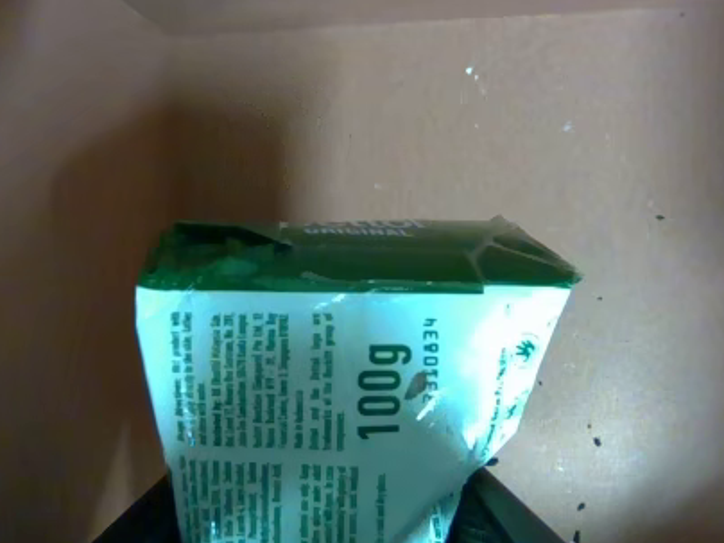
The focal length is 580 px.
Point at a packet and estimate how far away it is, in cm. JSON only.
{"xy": [344, 337], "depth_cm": 6.7}
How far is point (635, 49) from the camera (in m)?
0.133
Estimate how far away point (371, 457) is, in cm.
7.2
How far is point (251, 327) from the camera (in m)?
0.065
